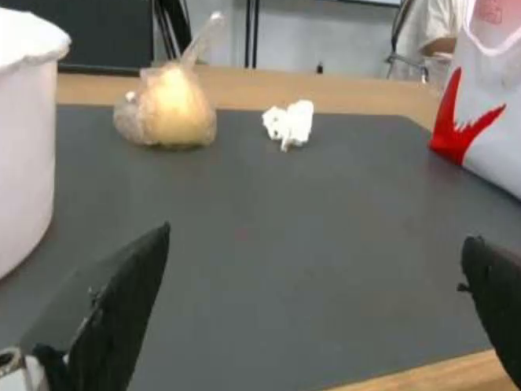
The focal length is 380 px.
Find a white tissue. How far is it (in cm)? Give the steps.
Location: (289, 126)
Endpoints: (267, 132), (311, 120)
Size in the image = sqrt((311 - 267)^2 + (132 - 120)^2) = 46 px
Real size ≈ 5.4 cm
Depth = focal length * real size / size in the image = 380 * 5.4 / 46 = 44.6 cm
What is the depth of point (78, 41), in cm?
54.2
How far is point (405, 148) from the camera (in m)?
0.491
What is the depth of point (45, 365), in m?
0.074
